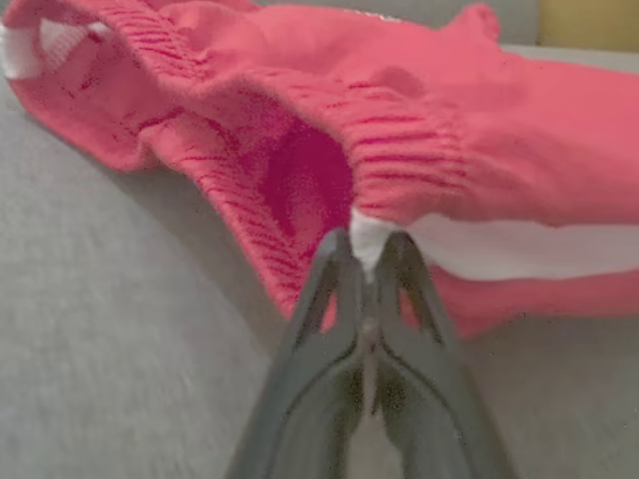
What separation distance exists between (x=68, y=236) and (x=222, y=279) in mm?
44

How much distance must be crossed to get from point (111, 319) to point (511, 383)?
0.11 m

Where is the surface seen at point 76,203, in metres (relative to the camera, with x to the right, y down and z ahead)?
(-0.071, -0.011, 0.193)

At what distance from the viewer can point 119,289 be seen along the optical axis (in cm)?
17.6

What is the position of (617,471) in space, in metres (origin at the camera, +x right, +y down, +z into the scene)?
(0.082, 0.064, 0.177)

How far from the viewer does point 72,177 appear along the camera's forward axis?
200 mm

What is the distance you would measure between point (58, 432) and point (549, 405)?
0.13m

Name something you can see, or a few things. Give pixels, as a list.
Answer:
- waistband [392, 152]

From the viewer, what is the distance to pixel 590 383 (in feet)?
0.64

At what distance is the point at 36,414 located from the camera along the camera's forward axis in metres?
0.15

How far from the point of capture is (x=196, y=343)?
0.17 meters

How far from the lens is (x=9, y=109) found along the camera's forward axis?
216 mm

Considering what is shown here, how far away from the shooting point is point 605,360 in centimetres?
20.2

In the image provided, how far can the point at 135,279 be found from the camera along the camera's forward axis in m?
0.18
